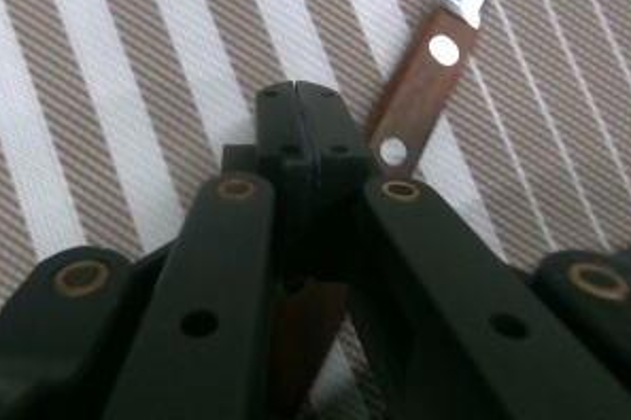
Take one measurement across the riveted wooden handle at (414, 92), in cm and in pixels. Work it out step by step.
True span ≈ 1.3 cm
Edges: (391, 81), (443, 106)
Apparent span = √((443 - 391)² + (106 - 81)²) = 58 px
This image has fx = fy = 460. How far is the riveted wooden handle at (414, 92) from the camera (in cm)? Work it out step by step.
Distance = focal length × true span / apparent span = 460 × 1.3 / 58 = 10.3 cm
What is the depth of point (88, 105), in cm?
10.3
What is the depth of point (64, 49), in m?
0.10
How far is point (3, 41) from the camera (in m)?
0.10
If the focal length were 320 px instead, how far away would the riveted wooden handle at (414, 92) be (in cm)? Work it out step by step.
Distance = focal length × true span / apparent span = 320 × 1.3 / 58 = 7.2 cm
